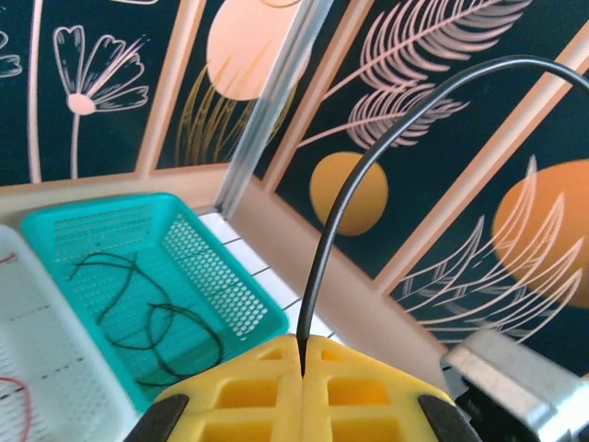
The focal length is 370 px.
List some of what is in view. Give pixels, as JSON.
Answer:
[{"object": "black cable", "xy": [317, 267]}]

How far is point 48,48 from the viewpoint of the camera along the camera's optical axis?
442 millimetres

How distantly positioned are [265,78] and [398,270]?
481 millimetres

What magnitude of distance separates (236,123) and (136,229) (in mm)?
311

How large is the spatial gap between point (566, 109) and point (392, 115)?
26.2 centimetres

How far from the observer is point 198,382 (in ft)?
0.225

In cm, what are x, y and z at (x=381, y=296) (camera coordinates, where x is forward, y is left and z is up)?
(76.2, -18.6, -15.5)

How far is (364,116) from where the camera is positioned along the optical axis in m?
0.703

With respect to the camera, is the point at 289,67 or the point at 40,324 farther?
the point at 289,67

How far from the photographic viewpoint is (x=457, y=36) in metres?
0.582

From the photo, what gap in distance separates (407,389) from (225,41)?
26.47 inches

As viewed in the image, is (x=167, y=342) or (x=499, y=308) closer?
(x=167, y=342)

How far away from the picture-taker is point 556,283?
57.7cm

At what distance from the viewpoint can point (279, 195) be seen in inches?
34.03

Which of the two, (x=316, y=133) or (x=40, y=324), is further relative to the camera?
(x=316, y=133)

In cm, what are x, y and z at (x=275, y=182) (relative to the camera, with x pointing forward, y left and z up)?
(86.2, 4.0, 9.5)

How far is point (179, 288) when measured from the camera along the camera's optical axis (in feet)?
2.150

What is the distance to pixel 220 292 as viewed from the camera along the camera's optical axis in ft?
2.109
